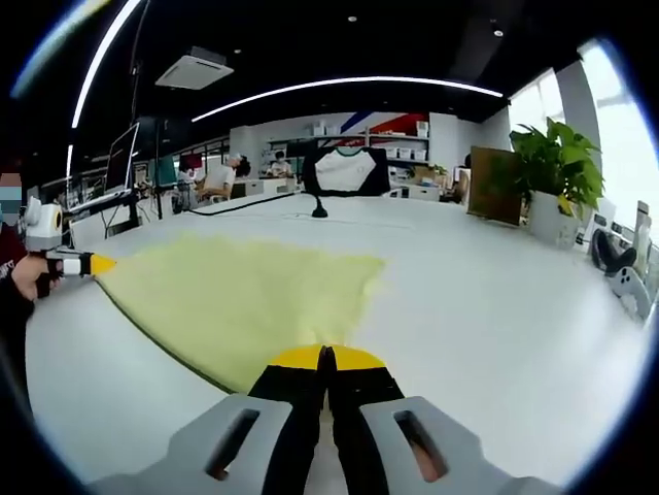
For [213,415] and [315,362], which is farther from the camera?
[315,362]

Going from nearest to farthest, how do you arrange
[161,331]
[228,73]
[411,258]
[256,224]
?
[161,331] < [411,258] < [256,224] < [228,73]

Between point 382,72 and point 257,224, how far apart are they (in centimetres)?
409.8

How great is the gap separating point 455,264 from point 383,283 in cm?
12.0

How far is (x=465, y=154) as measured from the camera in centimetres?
396.8

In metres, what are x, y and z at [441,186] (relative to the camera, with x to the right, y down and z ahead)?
(1.549, -0.817, 2.588)

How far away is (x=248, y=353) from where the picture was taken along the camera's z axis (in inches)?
4.66

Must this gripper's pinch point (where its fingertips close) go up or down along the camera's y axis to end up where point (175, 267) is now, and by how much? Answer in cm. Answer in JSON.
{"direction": "up", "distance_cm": 2.8}

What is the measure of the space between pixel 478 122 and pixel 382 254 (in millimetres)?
5709

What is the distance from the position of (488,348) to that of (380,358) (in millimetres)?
83

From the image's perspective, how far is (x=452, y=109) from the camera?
3768 millimetres

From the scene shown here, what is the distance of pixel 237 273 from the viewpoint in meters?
0.222

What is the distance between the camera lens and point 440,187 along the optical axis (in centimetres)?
256.7

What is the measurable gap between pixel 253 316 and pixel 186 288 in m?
0.093

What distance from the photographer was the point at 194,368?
9.8 cm

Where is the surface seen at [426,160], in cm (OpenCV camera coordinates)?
(224.7, -194.0, 427.4)

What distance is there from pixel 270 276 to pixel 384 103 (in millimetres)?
5632

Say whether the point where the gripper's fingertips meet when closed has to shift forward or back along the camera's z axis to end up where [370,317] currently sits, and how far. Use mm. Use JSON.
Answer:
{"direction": "forward", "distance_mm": 33}

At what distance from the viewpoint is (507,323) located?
0.130 m

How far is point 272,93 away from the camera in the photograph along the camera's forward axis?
11.419ft

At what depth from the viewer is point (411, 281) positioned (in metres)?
0.214

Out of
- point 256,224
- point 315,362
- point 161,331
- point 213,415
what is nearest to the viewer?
point 213,415

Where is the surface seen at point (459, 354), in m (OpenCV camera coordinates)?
(0.088, 0.072, 0.112)

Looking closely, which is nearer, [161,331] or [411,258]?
[161,331]

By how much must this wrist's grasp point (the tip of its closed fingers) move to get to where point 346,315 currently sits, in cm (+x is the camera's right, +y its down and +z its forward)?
(0.3, -0.2, 3.5)

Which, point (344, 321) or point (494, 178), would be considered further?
point (494, 178)

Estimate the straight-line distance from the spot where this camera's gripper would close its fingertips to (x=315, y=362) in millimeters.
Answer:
43
